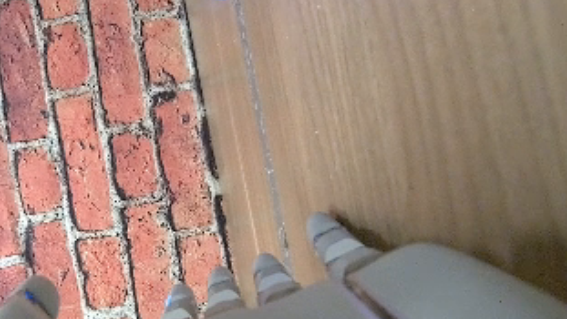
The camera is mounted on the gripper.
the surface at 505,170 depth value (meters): 0.116
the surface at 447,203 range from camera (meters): 0.137
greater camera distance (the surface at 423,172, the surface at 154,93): surface at 154,93
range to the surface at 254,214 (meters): 0.382
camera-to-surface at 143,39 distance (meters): 0.556
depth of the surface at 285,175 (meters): 0.275
